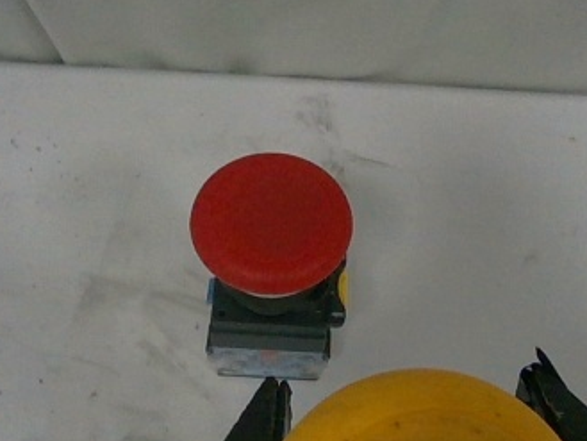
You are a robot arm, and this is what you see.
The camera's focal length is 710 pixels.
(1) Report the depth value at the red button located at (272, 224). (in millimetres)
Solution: Roughly 165 millimetres.
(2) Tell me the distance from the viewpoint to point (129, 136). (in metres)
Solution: Roughly 0.265 metres.
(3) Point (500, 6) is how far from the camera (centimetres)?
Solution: Roughly 23.3 centimetres.
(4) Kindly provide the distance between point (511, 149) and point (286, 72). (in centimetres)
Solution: Roughly 9.1 centimetres.
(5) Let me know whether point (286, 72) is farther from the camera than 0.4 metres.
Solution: Nope.
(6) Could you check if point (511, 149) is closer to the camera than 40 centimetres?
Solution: Yep.
